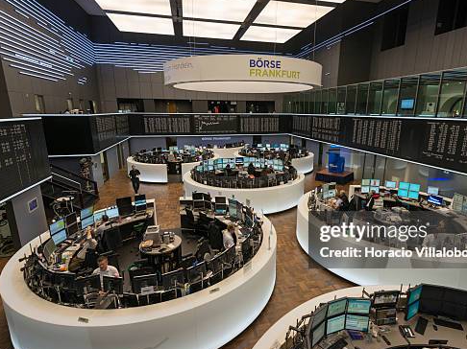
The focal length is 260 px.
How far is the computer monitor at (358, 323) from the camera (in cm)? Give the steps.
Endpoints: (345, 322), (369, 322)
Physical size ≈ 34.2 cm
Size in the image = 369 - 345 = 24 px
Distance from the camera = focal length * physical size / size in the image = 260 * 34.2 / 24 = 370.5 cm
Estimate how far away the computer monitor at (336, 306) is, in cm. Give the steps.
Endpoints: (327, 316), (346, 299)
Physical size ≈ 36.8 cm
Size in the image = sqrt((346 - 327)^2 + (316 - 299)^2) = 25 px
Distance from the camera = focal length * physical size / size in the image = 260 * 36.8 / 25 = 382.7 cm
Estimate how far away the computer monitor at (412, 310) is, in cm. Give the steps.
Endpoints: (419, 301), (406, 319)
Physical size ≈ 34.1 cm
Size in the image = sqrt((419 - 406)^2 + (319 - 301)^2) = 22 px
Distance from the camera = focal length * physical size / size in the image = 260 * 34.1 / 22 = 403.0 cm
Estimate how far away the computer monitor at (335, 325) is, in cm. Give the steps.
Endpoints: (344, 314), (327, 334)
Physical size ≈ 37.5 cm
Size in the image = sqrt((344 - 327)^2 + (334 - 314)^2) = 26 px
Distance from the camera = focal length * physical size / size in the image = 260 * 37.5 / 26 = 375.0 cm
